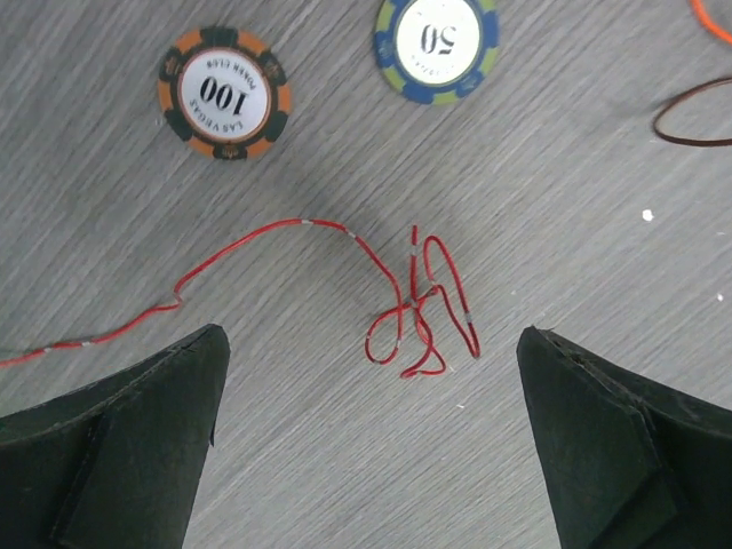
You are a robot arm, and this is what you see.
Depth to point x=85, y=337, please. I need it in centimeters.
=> Around 19.2 centimeters.
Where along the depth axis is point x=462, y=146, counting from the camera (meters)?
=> About 0.174 meters.
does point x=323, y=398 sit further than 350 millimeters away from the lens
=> no
